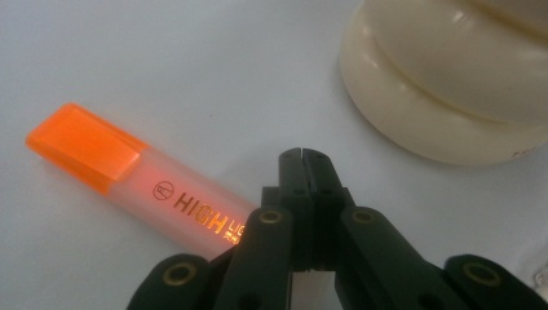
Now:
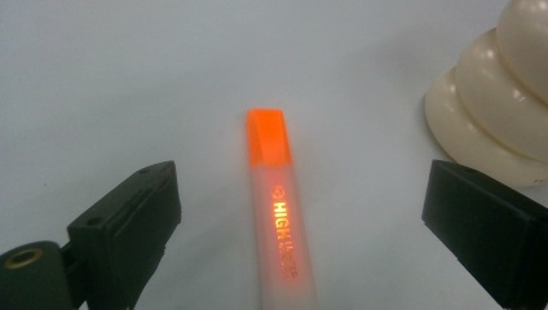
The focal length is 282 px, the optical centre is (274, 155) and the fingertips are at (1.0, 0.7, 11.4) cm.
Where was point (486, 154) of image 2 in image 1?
[432, 126]
